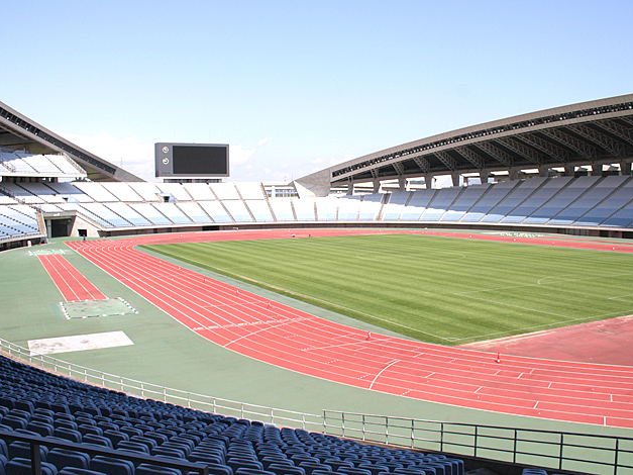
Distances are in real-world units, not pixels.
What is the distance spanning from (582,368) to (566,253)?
109 ft

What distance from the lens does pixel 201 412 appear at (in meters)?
11.9

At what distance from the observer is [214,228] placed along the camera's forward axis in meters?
77.0

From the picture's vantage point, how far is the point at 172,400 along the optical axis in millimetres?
14321

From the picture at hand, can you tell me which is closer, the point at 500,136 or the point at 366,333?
the point at 366,333

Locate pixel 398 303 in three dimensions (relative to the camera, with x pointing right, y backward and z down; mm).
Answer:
(4171, -25651, 3379)

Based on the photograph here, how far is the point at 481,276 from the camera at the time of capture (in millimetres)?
33398

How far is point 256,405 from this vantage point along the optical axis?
13.8 m

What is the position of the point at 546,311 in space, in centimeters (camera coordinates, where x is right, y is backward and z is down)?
(1084, -2377, 350)

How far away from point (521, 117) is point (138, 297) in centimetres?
4775

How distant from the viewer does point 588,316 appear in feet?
74.7

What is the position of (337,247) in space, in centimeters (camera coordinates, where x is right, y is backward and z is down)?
(221, -5250, 101)

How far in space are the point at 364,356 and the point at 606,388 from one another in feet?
24.5

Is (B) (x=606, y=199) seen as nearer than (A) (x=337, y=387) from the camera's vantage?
No

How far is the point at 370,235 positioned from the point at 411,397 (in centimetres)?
5240

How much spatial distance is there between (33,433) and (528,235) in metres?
65.4

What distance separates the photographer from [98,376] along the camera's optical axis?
16.2m

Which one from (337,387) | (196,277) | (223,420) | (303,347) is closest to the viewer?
(223,420)

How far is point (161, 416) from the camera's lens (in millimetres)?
9508

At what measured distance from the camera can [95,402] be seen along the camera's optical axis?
9748 mm

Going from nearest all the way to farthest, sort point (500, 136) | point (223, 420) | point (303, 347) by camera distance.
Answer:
point (223, 420) < point (303, 347) < point (500, 136)

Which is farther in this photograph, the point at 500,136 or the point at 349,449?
the point at 500,136

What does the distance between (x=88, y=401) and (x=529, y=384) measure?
1229 centimetres
